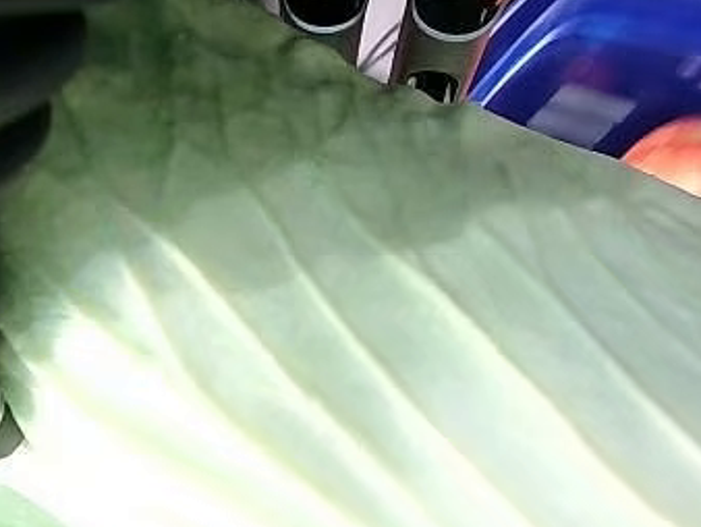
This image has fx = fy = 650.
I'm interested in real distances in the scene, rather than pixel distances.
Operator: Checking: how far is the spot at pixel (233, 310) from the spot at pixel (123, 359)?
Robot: 1.5 centimetres
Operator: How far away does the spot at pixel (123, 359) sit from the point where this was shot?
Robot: 8.0 centimetres
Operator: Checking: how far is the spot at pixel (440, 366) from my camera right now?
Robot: 8.4 centimetres
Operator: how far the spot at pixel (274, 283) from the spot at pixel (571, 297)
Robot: 3.8 centimetres
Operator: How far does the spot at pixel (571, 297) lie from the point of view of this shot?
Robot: 8.9 centimetres
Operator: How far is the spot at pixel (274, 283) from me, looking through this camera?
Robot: 8.4 centimetres
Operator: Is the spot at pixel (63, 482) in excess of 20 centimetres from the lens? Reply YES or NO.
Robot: NO
